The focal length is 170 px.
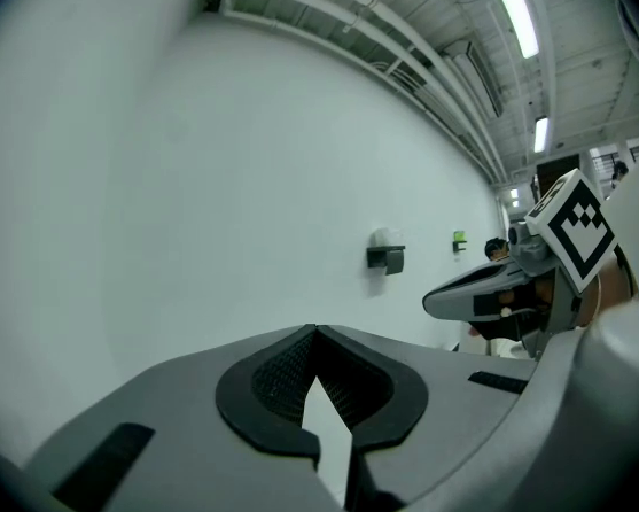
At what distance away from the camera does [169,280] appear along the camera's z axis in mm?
418

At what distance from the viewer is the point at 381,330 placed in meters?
0.835

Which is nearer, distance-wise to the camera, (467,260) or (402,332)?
(402,332)

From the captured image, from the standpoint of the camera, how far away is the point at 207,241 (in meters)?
0.478

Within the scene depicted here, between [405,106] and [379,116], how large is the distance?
0.594m

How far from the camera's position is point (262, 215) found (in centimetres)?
56.6

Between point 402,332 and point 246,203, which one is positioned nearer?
point 246,203

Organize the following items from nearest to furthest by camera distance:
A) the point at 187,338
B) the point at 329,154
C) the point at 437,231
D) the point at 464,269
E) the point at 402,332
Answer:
the point at 187,338, the point at 329,154, the point at 402,332, the point at 437,231, the point at 464,269

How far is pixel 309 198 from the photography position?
2.158 ft

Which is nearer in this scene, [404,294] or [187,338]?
[187,338]

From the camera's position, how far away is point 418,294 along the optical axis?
100.8 cm

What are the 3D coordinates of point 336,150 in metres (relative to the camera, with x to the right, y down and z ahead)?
(0.086, -0.495, 0.734)

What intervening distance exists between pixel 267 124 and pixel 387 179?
69.2 centimetres

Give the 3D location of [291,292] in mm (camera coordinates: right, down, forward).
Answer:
(-98, 131, 616)

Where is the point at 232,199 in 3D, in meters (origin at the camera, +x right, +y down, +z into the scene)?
(-0.289, -0.185, 0.515)

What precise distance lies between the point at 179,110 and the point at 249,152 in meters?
0.329

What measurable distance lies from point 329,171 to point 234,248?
510 mm

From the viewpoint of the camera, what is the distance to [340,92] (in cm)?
77.0

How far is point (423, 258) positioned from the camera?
105.7 cm

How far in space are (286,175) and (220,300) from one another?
1.643 feet

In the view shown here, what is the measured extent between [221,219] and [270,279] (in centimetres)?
25.4

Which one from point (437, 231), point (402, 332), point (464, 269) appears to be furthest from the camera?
point (464, 269)

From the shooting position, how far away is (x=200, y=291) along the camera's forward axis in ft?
1.524
